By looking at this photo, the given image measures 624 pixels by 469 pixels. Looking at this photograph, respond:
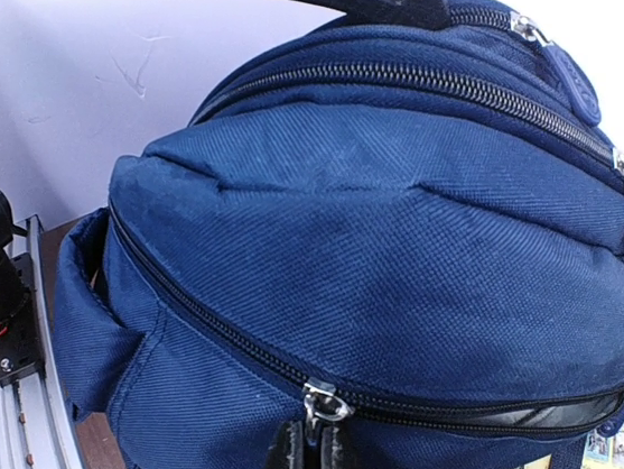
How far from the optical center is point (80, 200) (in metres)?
0.506

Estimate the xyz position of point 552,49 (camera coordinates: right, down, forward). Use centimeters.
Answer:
(8.0, -6.1, 9.8)

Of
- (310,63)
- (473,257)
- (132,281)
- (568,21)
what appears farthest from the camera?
(568,21)

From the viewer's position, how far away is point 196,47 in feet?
1.714

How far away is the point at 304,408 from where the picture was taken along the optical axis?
8.8 cm

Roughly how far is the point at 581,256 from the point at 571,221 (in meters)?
0.011

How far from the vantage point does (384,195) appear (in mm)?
79

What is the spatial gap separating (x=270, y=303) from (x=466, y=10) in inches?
4.31

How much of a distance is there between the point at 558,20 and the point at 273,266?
0.639m

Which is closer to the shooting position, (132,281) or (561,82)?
(561,82)

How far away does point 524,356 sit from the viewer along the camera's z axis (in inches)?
3.32

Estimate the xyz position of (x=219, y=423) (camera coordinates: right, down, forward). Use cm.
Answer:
(-2.6, 5.4, 9.7)

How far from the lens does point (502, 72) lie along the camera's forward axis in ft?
0.299

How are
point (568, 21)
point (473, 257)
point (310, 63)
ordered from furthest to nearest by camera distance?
1. point (568, 21)
2. point (310, 63)
3. point (473, 257)

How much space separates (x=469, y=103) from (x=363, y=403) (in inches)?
3.20

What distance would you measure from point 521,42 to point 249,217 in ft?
0.342

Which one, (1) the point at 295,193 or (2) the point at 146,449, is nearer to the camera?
(1) the point at 295,193

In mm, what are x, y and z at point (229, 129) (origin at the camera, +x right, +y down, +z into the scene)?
(-23, -29, 101)

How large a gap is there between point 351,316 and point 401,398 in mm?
26

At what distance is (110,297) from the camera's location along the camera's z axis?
129 millimetres

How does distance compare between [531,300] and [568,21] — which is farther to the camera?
[568,21]

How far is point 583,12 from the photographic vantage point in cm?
41.0

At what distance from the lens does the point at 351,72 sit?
0.311 feet
